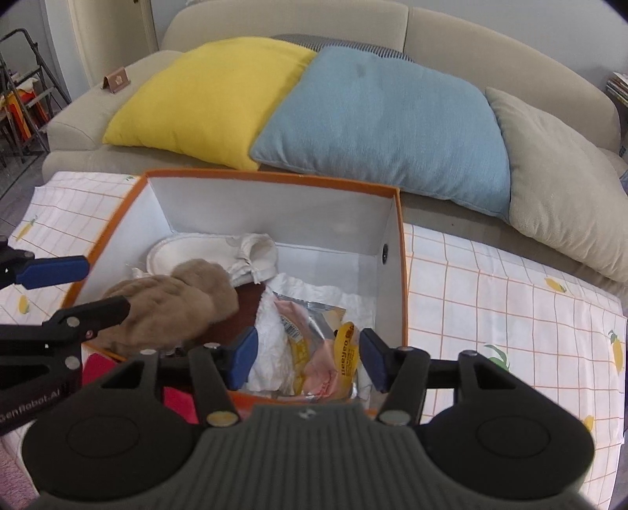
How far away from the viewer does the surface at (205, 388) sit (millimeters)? 69 millimetres
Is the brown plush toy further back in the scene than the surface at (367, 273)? No
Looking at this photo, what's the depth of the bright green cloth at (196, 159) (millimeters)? I don't see the bright green cloth anywhere in the frame.
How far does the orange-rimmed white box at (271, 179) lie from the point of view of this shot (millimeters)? 296 millimetres
